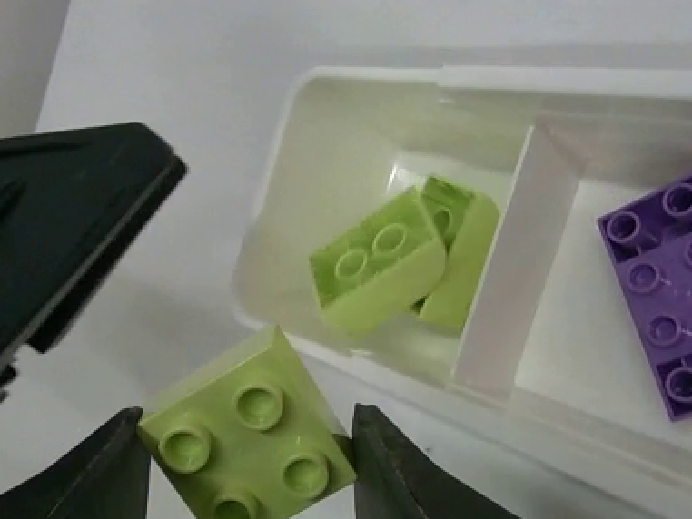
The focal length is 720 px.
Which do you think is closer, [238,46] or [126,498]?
[126,498]

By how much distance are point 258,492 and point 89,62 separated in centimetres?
48.7

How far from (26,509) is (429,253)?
0.548 ft

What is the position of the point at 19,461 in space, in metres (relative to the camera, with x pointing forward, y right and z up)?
(0.501, -0.243, -0.150)

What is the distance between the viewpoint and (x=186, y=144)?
1.406 feet

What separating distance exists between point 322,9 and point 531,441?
0.848 ft

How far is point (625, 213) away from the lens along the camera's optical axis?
21.3 centimetres

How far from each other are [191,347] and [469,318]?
0.205 metres

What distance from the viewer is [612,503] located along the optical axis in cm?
22.4

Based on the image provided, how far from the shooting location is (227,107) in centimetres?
40.6

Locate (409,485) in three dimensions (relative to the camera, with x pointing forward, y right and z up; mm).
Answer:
(98, 9, -31)

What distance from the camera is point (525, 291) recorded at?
0.794 feet

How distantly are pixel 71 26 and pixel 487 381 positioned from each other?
0.492 meters

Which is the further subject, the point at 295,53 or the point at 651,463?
the point at 295,53

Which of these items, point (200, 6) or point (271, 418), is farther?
point (200, 6)

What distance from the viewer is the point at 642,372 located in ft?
0.733

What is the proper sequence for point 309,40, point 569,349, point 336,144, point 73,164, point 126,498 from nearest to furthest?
point 126,498
point 73,164
point 569,349
point 336,144
point 309,40

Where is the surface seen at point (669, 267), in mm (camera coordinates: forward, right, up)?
(205, 88, -3)

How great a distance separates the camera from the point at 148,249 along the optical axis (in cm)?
43.5

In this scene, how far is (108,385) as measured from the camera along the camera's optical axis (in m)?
0.436

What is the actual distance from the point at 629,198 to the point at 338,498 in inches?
6.34

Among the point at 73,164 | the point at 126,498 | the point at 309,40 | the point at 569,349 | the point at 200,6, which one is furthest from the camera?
the point at 200,6

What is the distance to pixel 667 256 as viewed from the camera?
206 millimetres
